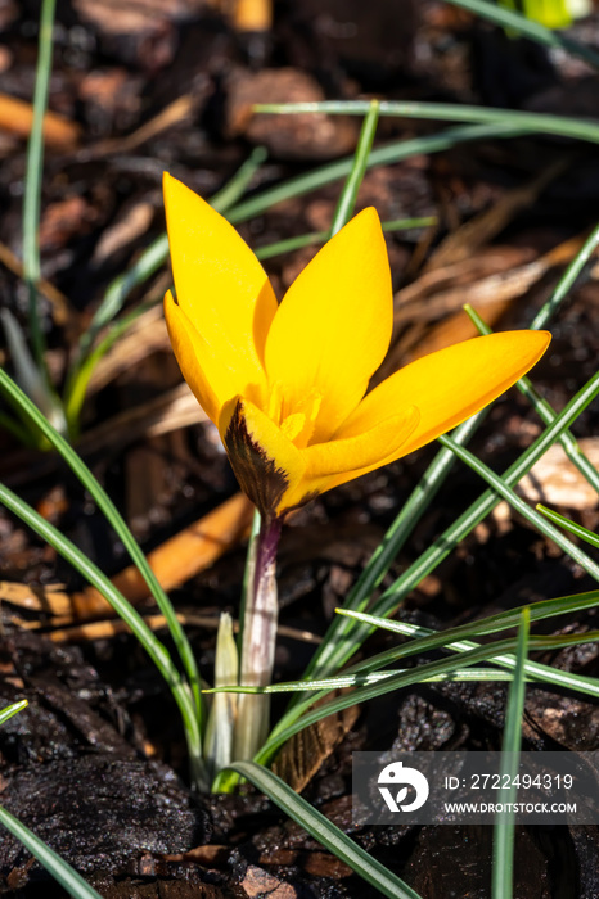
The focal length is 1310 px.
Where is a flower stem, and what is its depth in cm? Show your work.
Pixel: (259, 642)
Edges: (248, 758), (269, 519)
Size in pixels = √((269 - 248)² + (758 - 519)²) = 240 px
True size ≈ 3.4 cm
Depth = focal length × true size / size in pixels = 1310 × 3.4 / 240 = 18.6 cm
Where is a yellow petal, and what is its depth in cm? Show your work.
Pixel: (334, 325)
Edges: (311, 441), (370, 209)
Size in pixels = √((370 - 311)² + (441 - 209)²) = 239 px
True size ≈ 3.2 cm
Depth = focal length × true size / size in pixels = 1310 × 3.2 / 239 = 17.5 cm
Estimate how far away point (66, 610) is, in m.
0.228
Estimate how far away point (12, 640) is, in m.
0.210
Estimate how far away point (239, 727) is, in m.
0.188
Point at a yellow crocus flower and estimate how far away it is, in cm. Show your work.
Pixel: (311, 358)
Edges: (169, 293), (458, 424)
Size in pixels = √((458 - 169)² + (424 - 293)²) = 317 px
True size ≈ 4.2 cm
Depth = focal length × true size / size in pixels = 1310 × 4.2 / 317 = 17.4 cm
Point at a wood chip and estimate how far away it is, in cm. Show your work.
Pixel: (314, 746)
Edges: (283, 778), (351, 705)
Size in pixels = √((351 - 283)² + (778 - 705)²) = 100 px
True size ≈ 1.5 cm
Depth = focal length × true size / size in pixels = 1310 × 1.5 / 100 = 19.6 cm
